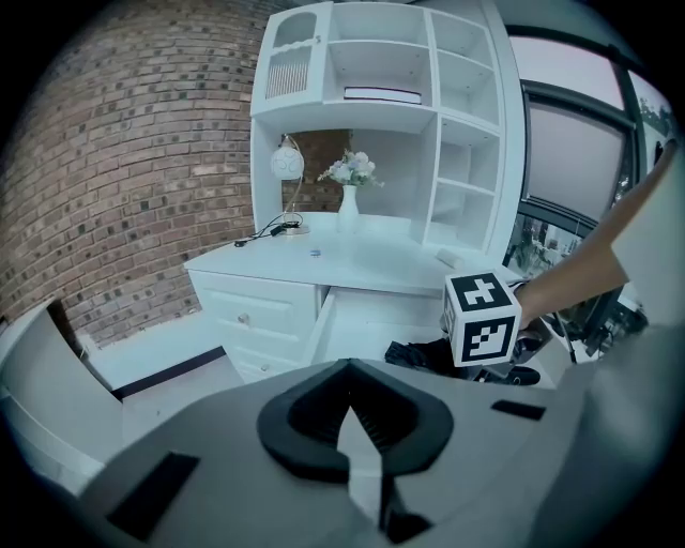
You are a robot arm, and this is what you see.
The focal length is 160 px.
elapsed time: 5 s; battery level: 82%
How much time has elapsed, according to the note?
5 s
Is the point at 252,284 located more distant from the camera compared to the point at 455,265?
no
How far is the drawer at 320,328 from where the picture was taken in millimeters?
approx. 258 millimeters
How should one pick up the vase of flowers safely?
Grip the body of the vase gently and keep it upright so the flowers don't tip out.
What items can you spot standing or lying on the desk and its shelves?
A lamp, a vase of flowers, a dark cord, a small bluish item and a flat book-like object.
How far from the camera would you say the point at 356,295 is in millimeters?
approx. 349 millimeters
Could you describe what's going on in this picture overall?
A white desk with built-in shelves and a cabinet stands against a brick wall, next to large dark-framed windows. A lamp and a vase of flowers sit on the desktop. An arm reaches in from the right, near a cube with black and white markers, beside an open drawer.
